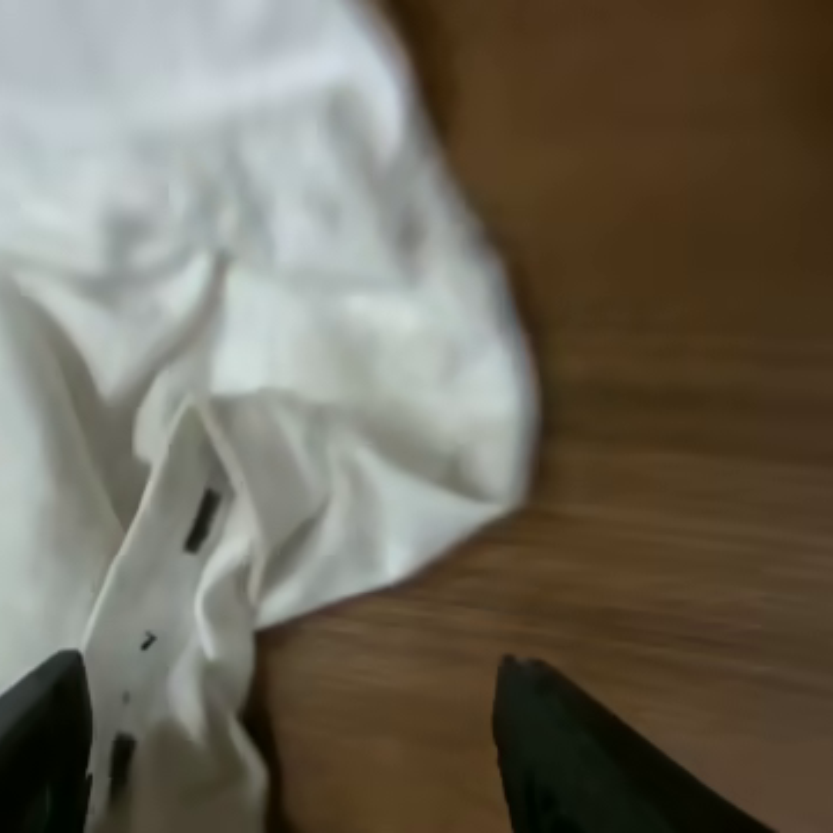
The approach depth from the fingertips to the white neck label strip at pixel (165,556) is about 8 cm.
The lateral shift required before the jaws line up with the white neck label strip at pixel (165,556) is 4 cm to the left.
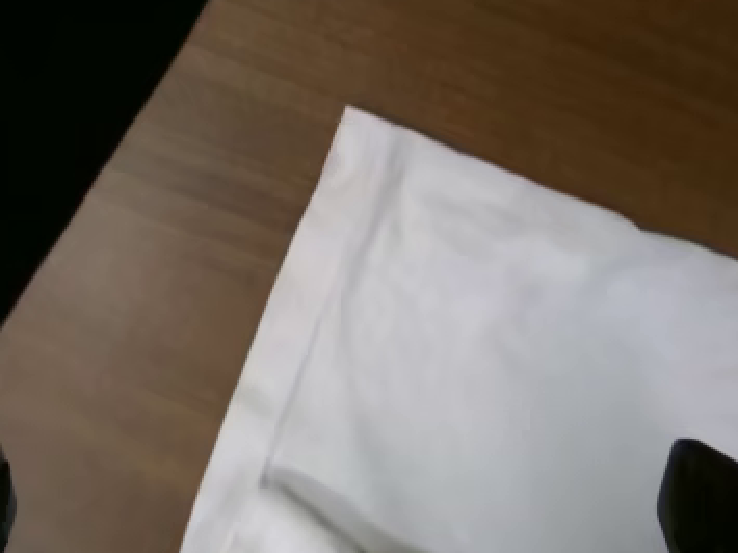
The approach depth from the fingertips to the shirt at pixel (570,375) is about 18 cm.
The lateral shift required before the jaws line up with the shirt at pixel (570,375) is 11 cm to the right.
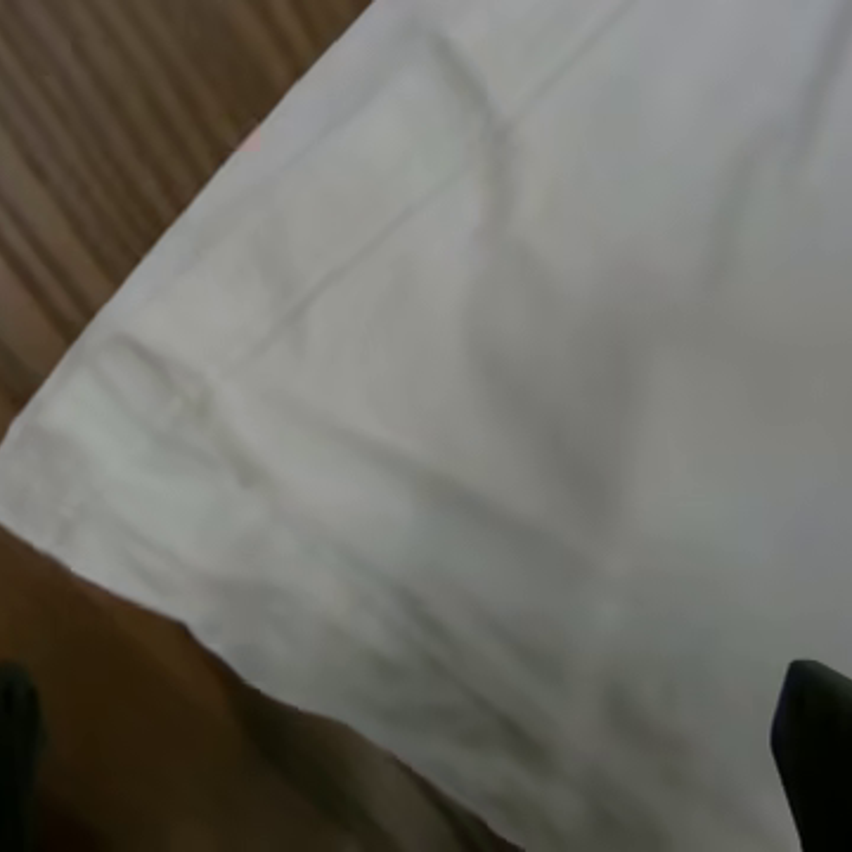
The approach depth from the fingertips to the shirt at pixel (673,356) is about 11 cm.
The lateral shift required before the jaws line up with the shirt at pixel (673,356) is 7 cm to the right.
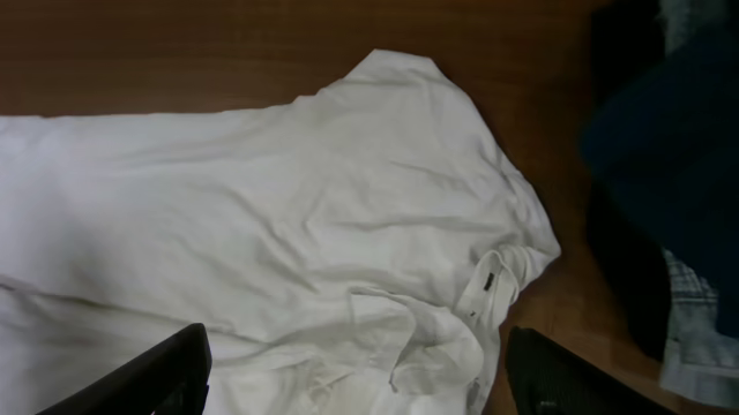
The approach depth from the fingertips to the shirt at pixel (289,219) is about 24 cm.
The lateral shift required before the jaws line up with the shirt at pixel (289,219) is 7 cm to the left.
